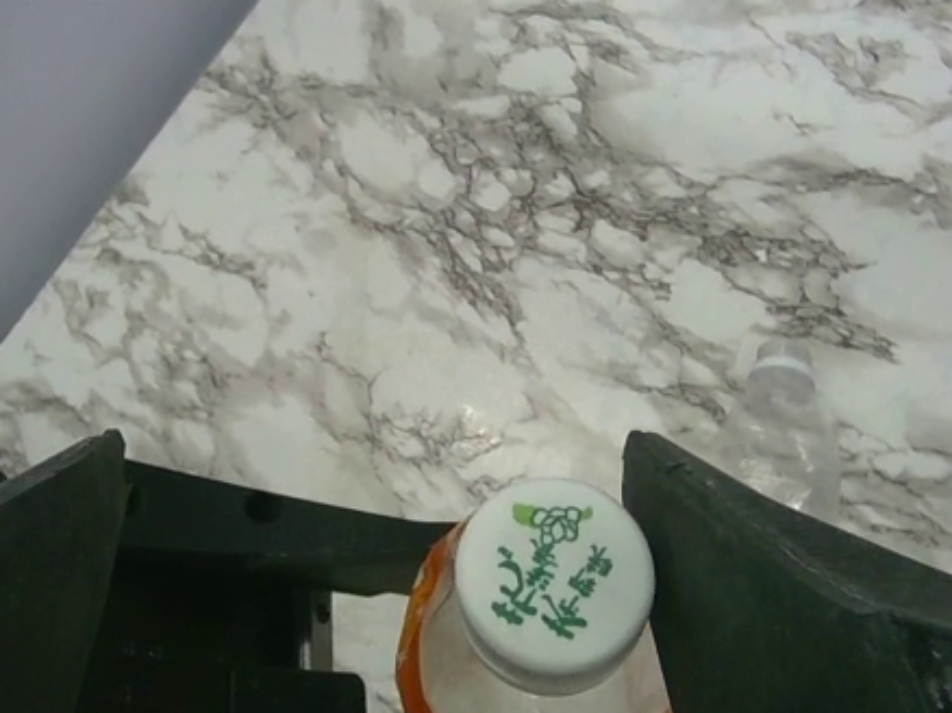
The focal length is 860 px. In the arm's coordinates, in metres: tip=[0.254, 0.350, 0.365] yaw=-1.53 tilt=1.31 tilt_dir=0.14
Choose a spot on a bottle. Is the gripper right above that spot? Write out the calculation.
Bottle: at (529, 672)
Going straight down, the gripper lands at: (625, 638)
Error right in the picture ≈ 0.027 m (measured parallel to the ground, though from here the point appears left of the landing spot)
Error up in the picture ≈ -0.036 m
Picture right, in the arm's axes = (cos(yaw), sin(yaw)) = (cos(-1.53), sin(-1.53)) = (0.041, -0.999)
Picture up, in the arm's axes = (-sin(yaw), cos(yaw)) = (0.999, 0.041)
Move = error right × picture right + error up × picture up = 0.027 × (0.041, -0.999) + (-0.036) × (0.999, 0.041) = (-0.035, -0.028) m
Goal = tip + move = (0.254, 0.350) + (-0.035, -0.028) = (0.219, 0.322) m
Length of the move = √((-0.035)² + (-0.028)²) = 0.045 m
Lined up (within 0.02 m)? 0.045 ≥ 0.02, so no
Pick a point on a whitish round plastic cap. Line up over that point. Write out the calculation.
Whitish round plastic cap: at (553, 564)
Going straight down, the gripper lands at: (625, 638)
Error right in the picture ≈ 0.032 m (measured parallel to the ground, though from here the point appears left of the landing spot)
Error up in the picture ≈ -0.021 m (measured parallel to the ground, though from here the point appears above the landing spot)
Picture right, in the arm's axes = (cos(yaw), sin(yaw)) = (cos(-1.53), sin(-1.53)) = (0.041, -0.999)
Picture up, in the arm's axes = (-sin(yaw), cos(yaw)) = (0.999, 0.041)
Move = error right × picture right + error up × picture up = 0.032 × (0.041, -0.999) + (-0.021) × (0.999, 0.041) = (-0.020, -0.033) m
Goal = tip + move = (0.254, 0.350) + (-0.020, -0.033) = (0.234, 0.317) m
Length of the move = √((-0.020)² + (-0.033)²) = 0.039 m
Lined up before moving (within 0.02 m)? 0.039 ≥ 0.02, so no
